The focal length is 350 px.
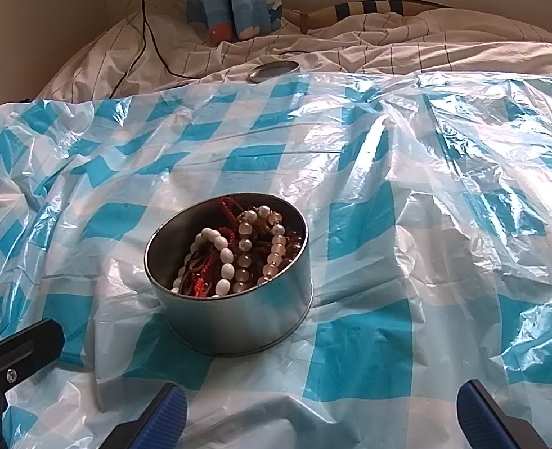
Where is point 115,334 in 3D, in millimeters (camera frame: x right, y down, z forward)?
(-110, 68, 207)

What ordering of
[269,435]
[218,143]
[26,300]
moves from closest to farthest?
[269,435], [26,300], [218,143]

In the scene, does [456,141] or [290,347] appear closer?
[290,347]

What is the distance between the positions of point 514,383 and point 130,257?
26.7 centimetres

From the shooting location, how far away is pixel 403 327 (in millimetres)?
159

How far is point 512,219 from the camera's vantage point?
0.202 m

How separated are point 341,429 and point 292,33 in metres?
0.916

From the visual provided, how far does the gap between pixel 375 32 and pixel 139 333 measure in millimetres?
767

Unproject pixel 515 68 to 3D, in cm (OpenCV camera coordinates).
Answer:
(41.9, -31.9, 48.5)

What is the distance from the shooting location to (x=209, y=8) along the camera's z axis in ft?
2.461

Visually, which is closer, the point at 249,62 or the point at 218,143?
the point at 218,143

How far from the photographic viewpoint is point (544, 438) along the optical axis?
93 millimetres

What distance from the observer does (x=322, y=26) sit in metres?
0.815

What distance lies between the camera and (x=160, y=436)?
0.081 meters

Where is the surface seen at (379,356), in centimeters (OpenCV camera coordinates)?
(5.0, 6.3, 15.4)

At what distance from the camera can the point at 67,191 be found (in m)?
0.360

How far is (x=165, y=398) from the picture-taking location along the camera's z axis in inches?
3.53

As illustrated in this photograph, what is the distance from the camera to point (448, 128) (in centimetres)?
32.5

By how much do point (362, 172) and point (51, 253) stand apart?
11.56 inches

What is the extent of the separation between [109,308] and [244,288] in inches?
4.12

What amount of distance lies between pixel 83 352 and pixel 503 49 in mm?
780

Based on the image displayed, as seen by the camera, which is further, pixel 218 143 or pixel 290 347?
pixel 218 143

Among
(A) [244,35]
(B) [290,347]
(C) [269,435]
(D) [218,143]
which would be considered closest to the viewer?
(C) [269,435]
